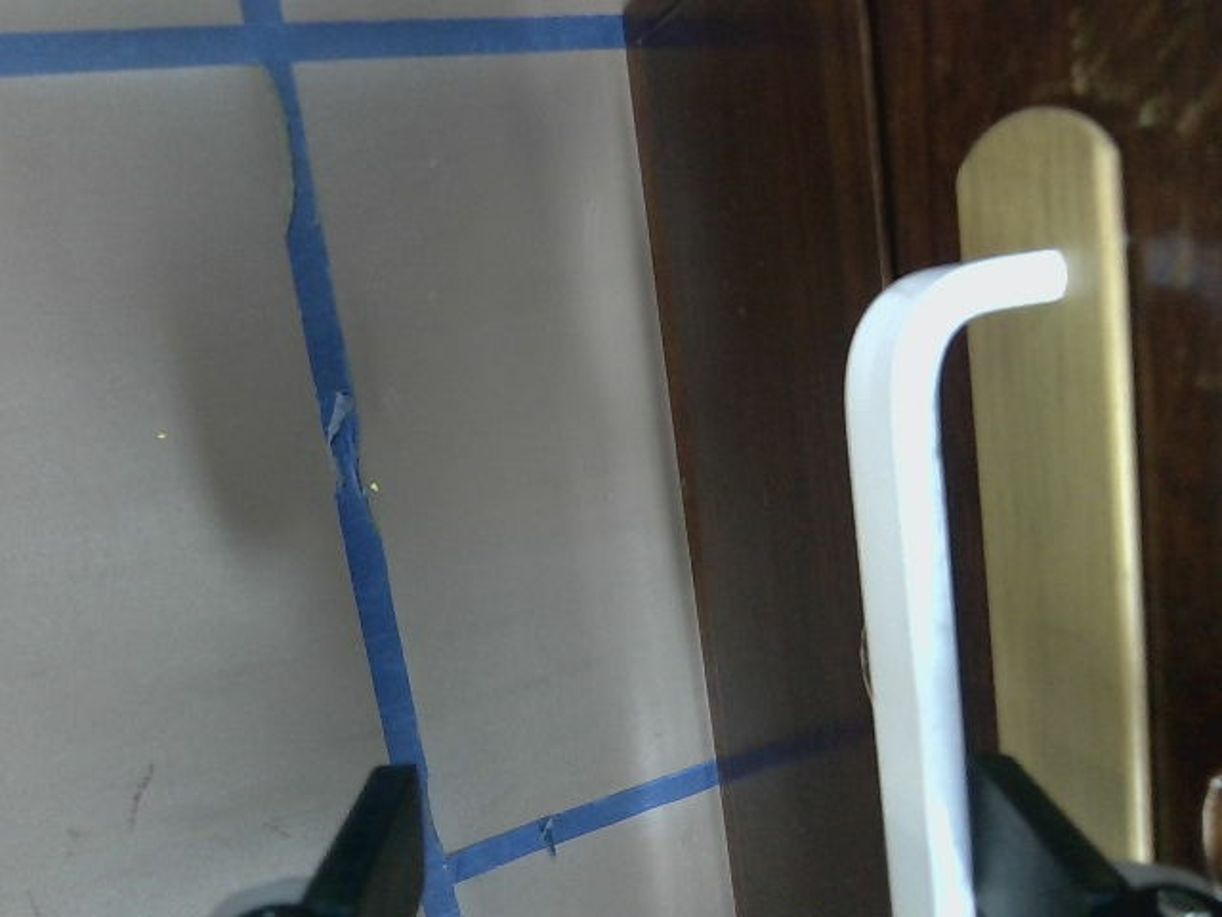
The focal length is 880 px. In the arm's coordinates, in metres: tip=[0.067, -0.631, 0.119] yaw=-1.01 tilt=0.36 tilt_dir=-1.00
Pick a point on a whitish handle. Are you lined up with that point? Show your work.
Whitish handle: at (898, 574)
Spot straight below the gripper: (518, 609)
Gap right in the image: about 0.025 m
Gap up in the image: about 0.041 m
Image right, in the arm's axes = (cos(yaw), sin(yaw)) = (cos(-1.01), sin(-1.01)) = (0.532, -0.847)
Image up, in the arm's axes = (-sin(yaw), cos(yaw)) = (0.847, 0.532)
Move = gap right * image right + gap up * image up = 0.025 * (0.532, -0.847) + 0.041 * (0.847, 0.532) = (0.048, 0.001) m
Goal = tip + move = (0.067, -0.631) + (0.048, 0.001) = (0.115, -0.630) m
Distance to move = sqrt(0.048^2 + 0.001^2) = 0.048 m
Lined up (within 0.02 m)? 0.048 >= 0.02, so no
